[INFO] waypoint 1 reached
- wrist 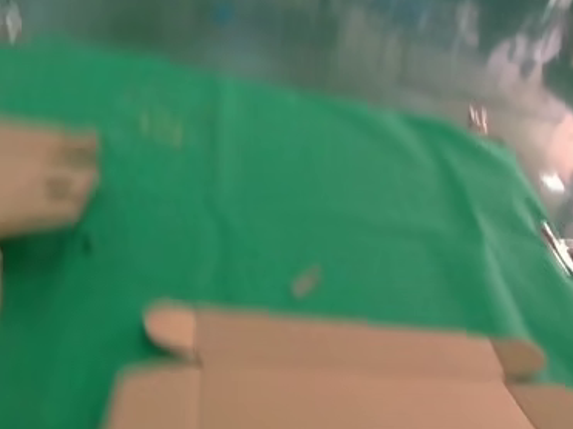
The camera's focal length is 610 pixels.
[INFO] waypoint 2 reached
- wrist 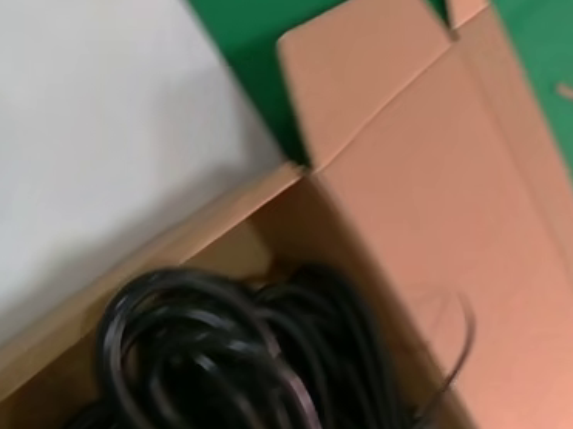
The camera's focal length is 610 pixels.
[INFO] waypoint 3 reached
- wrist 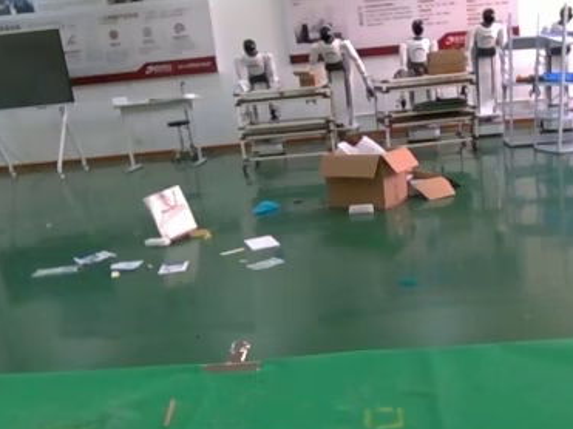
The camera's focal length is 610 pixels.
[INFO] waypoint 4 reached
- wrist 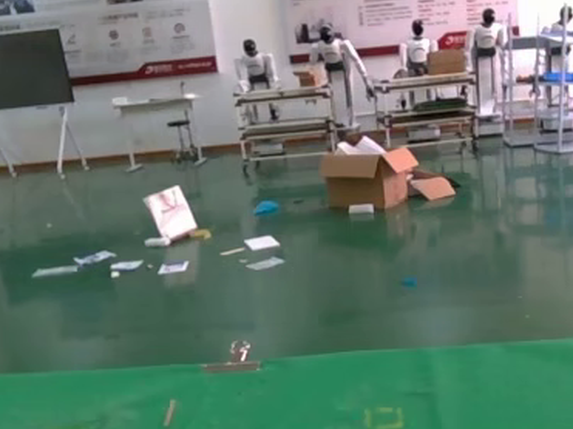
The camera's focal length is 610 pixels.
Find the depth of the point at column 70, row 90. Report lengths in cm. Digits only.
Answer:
747.9
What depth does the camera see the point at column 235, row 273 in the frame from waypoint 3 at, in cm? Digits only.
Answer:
373.7
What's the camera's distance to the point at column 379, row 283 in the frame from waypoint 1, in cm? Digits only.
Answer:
52.5
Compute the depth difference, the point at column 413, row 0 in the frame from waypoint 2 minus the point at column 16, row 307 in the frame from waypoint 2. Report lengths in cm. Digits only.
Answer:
10.4
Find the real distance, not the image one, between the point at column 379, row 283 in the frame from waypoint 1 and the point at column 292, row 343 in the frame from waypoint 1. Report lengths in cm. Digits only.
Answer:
11.7
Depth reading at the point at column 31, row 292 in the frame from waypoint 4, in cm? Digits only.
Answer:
376.8
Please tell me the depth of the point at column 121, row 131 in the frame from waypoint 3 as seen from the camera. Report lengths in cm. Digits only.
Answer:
766.7
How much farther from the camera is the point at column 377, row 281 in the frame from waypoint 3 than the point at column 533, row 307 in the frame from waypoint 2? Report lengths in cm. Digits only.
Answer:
299.8
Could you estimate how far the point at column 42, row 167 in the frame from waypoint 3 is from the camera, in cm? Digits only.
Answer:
786.1
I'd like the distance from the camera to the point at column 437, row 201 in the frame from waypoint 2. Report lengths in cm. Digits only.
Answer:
28.6
